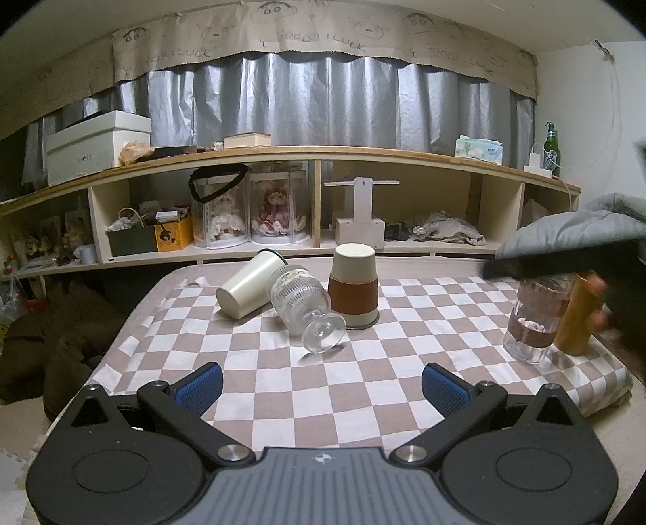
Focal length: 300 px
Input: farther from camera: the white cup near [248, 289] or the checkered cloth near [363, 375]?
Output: the white cup
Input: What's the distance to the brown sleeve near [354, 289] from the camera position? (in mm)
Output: 404 mm
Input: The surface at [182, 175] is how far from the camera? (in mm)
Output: 935 mm
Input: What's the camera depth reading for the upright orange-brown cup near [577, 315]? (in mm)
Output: 317 mm
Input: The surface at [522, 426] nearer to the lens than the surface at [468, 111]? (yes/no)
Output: yes
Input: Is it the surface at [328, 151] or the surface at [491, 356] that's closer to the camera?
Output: the surface at [491, 356]
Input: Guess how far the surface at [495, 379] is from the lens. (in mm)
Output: 315 mm
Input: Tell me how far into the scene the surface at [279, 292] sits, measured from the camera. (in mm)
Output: 401 mm
